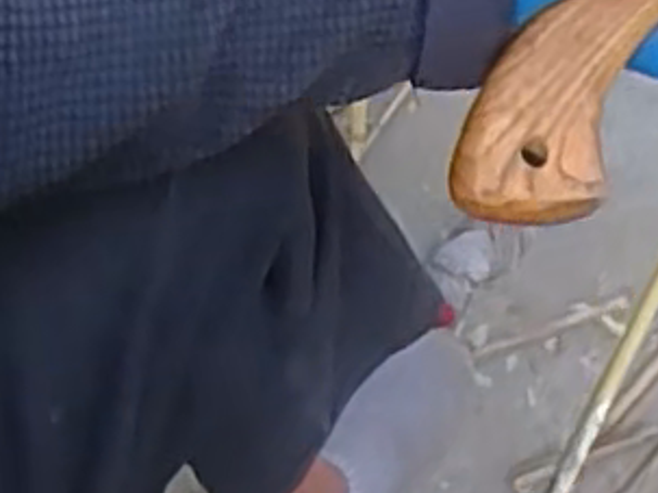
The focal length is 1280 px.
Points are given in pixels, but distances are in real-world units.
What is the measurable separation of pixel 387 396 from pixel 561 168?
46.3 centimetres

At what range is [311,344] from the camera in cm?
59.0

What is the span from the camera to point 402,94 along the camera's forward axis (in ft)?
3.40

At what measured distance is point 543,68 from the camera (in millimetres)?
433

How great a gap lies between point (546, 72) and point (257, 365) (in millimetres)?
202

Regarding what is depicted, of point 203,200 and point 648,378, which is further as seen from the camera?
point 648,378

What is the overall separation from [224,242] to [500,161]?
0.14m

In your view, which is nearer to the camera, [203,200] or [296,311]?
[203,200]

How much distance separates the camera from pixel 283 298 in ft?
1.78

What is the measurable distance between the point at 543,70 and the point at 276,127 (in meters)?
0.10

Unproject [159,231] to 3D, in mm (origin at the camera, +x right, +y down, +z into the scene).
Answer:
(-63, -6, 482)

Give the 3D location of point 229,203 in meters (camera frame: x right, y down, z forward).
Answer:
(-0.038, -0.017, 0.491)

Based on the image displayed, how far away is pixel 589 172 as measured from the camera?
41.9 cm

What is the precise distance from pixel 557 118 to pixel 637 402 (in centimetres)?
53.9

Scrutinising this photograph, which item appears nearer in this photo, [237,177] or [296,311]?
[237,177]

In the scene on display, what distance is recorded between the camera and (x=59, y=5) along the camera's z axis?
0.39m

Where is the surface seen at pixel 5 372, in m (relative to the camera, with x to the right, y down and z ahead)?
(-0.122, 0.047, 0.493)

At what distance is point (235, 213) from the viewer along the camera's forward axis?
0.50 meters

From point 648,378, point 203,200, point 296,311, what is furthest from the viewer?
point 648,378

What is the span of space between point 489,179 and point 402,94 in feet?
2.08

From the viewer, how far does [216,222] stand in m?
0.49

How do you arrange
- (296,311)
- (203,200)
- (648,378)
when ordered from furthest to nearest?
(648,378)
(296,311)
(203,200)

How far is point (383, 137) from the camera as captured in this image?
3.418 ft
